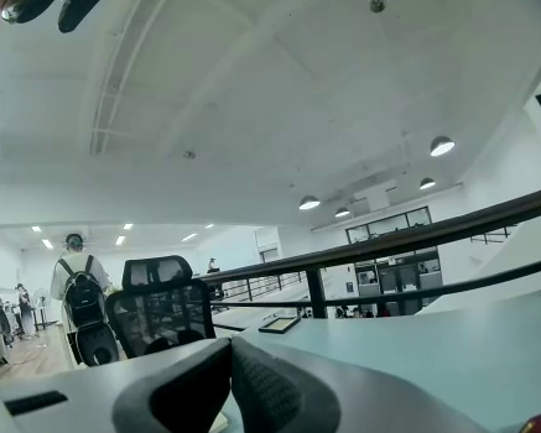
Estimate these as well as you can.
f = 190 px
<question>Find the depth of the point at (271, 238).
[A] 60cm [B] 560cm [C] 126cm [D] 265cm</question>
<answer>B</answer>
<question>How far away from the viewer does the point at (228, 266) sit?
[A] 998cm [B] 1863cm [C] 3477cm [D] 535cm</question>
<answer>D</answer>
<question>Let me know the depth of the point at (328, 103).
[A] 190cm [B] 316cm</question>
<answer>B</answer>
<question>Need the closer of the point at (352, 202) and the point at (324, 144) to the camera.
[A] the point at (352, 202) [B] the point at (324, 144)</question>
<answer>B</answer>
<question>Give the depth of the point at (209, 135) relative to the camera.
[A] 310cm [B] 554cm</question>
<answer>A</answer>
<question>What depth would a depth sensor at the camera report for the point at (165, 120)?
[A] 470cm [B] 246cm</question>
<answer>B</answer>
